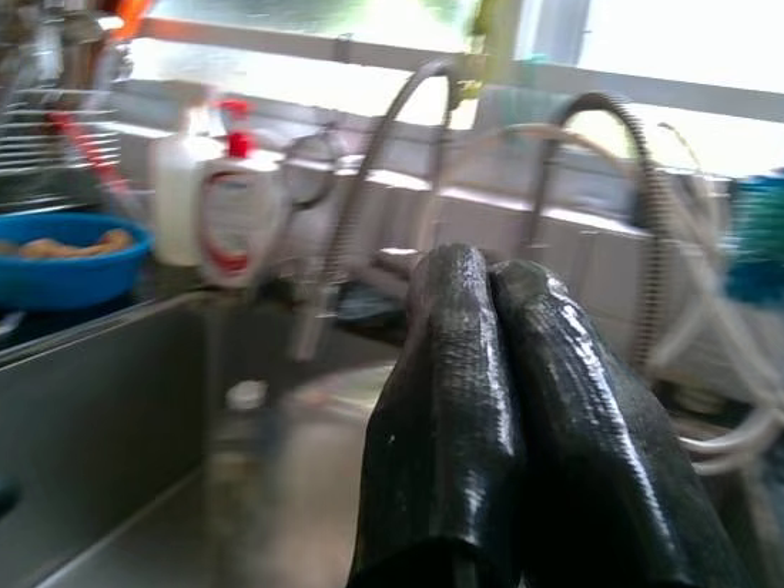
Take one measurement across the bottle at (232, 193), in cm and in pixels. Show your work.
Real size ≈ 8.3 cm
Endpoints: (201, 193), (284, 193)
Apparent size = 284 - 201 = 83 px
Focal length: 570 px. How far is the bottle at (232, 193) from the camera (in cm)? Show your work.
Depth = focal length · real size / apparent size = 570 · 8.3 / 83 = 57.0 cm
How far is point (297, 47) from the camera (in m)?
0.683
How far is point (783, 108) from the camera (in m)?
0.489
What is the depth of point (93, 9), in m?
0.566
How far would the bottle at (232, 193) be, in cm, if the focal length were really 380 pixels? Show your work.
Depth = focal length · real size / apparent size = 380 · 8.3 / 83 = 38.0 cm
